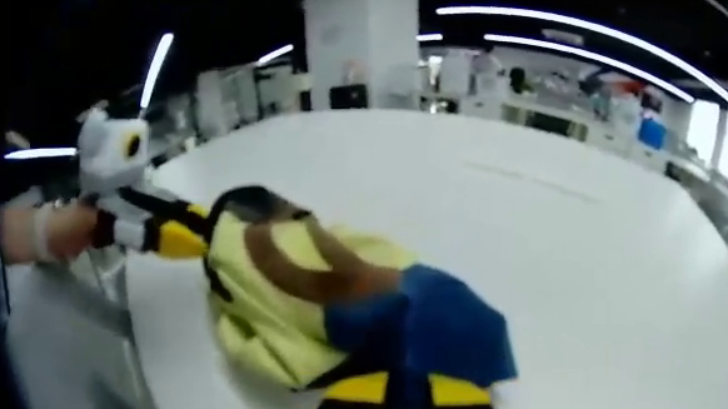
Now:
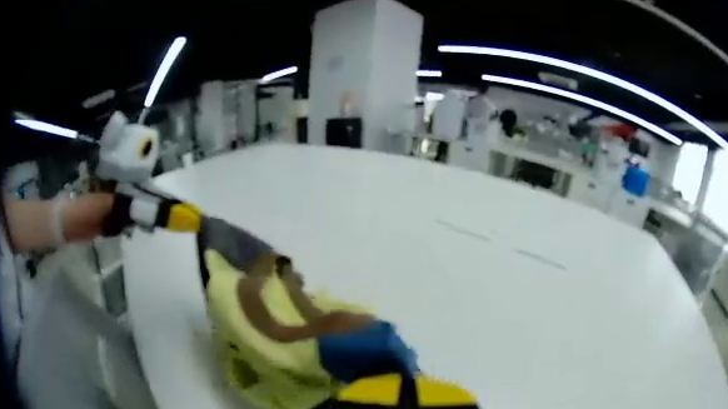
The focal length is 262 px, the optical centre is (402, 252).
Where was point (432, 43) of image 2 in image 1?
[429, 6]
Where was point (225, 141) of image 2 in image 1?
[229, 126]
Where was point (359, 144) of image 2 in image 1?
[367, 106]
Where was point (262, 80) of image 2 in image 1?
[258, 63]
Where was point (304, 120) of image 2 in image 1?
[307, 93]
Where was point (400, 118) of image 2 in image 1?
[406, 79]
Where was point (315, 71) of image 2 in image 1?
[312, 45]
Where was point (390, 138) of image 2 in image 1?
[398, 100]
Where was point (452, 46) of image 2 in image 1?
[450, 8]
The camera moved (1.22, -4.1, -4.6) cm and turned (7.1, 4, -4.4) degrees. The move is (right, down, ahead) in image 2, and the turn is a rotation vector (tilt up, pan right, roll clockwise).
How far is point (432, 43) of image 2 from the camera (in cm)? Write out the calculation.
Same point in image 1: (429, 6)
Lens distortion: too large to triangulate
Depth by eye ≈ 395.8 cm
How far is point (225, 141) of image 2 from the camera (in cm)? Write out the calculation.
Same point in image 1: (229, 126)
Lens distortion: too large to triangulate
Depth by eye ≈ 465.4 cm
